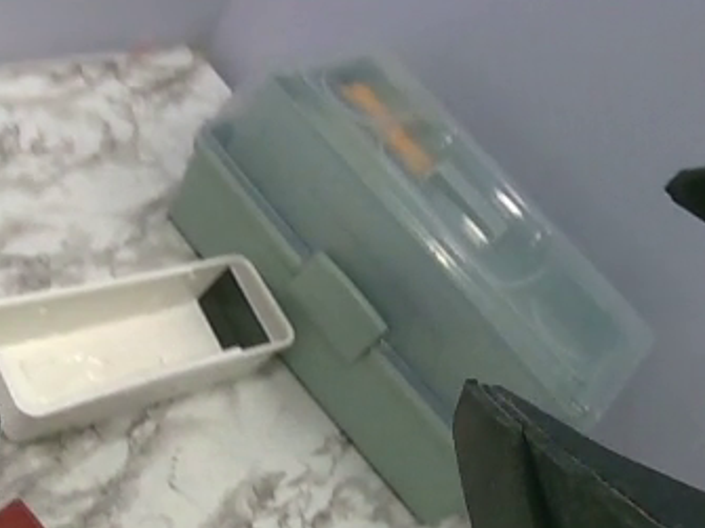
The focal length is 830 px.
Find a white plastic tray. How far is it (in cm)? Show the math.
Pixel: (91, 352)
Edges: (116, 281), (149, 402)
Size in the image = √((149 − 116)² + (402 − 281)²) = 125 px
Real size ≈ 10.6 cm
Distance = focal length × real size / size in the image = 830 × 10.6 / 125 = 70.4 cm
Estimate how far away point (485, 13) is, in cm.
83.4
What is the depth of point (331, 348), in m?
0.735
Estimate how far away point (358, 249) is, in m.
0.696
